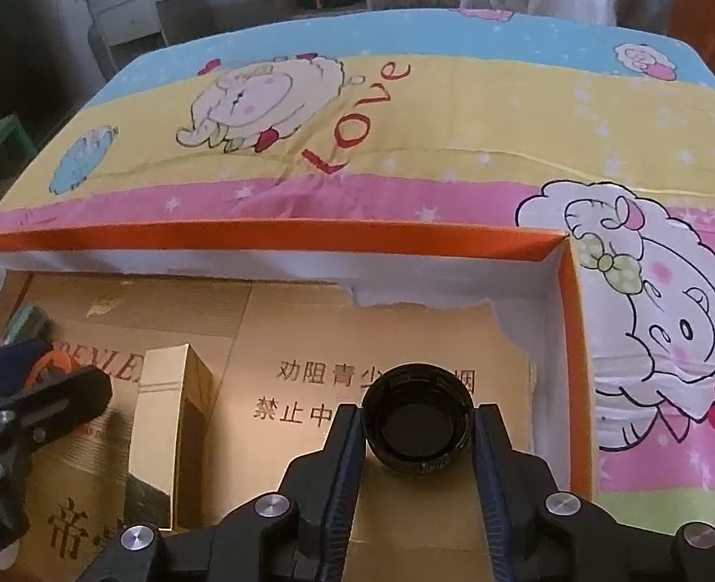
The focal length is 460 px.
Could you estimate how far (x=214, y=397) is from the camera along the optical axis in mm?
146

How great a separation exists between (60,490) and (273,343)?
103 mm

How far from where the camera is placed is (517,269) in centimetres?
13.5

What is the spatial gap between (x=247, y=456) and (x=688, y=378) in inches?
5.85

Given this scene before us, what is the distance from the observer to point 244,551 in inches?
2.67

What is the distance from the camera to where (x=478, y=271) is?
0.460 ft

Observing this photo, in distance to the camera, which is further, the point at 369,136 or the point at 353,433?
the point at 369,136

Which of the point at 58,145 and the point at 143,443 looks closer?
the point at 143,443

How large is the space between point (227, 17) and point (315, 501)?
1978 mm

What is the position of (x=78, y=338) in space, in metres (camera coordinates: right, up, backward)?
(-0.123, -0.019, -0.173)

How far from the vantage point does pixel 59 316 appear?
0.183m

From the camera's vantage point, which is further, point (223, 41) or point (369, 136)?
point (223, 41)

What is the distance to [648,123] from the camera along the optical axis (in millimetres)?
206

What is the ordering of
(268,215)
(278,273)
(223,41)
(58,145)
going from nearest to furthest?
(278,273) → (268,215) → (58,145) → (223,41)

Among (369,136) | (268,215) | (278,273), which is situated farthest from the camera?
(369,136)

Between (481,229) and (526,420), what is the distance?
58mm

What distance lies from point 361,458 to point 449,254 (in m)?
0.068

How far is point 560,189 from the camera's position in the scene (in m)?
0.184

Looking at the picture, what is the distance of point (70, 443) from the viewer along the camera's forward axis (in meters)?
0.143

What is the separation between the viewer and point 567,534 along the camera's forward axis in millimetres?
66

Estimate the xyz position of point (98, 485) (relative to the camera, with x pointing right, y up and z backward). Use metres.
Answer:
(-0.094, -0.066, -0.132)

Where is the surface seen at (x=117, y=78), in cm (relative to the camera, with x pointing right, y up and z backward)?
(-24.9, 21.1, -37.8)
